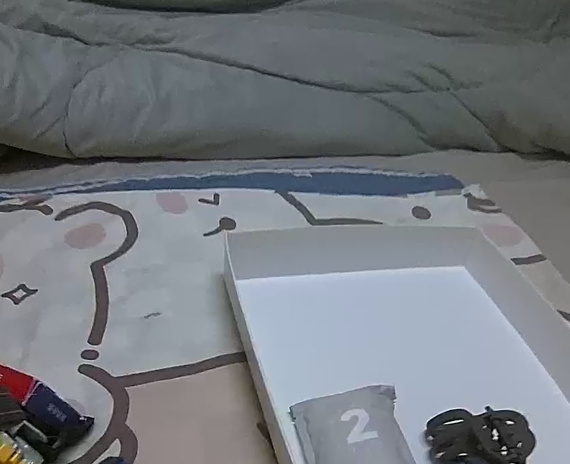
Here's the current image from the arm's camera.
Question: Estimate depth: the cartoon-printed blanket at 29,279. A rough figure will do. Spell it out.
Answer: Forty-seven centimetres

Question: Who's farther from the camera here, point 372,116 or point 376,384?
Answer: Point 372,116

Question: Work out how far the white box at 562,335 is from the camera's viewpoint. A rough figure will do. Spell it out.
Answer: Forty-one centimetres

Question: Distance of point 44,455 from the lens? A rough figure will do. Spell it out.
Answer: Twenty-eight centimetres

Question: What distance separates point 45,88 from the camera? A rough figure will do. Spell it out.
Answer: Sixty-eight centimetres

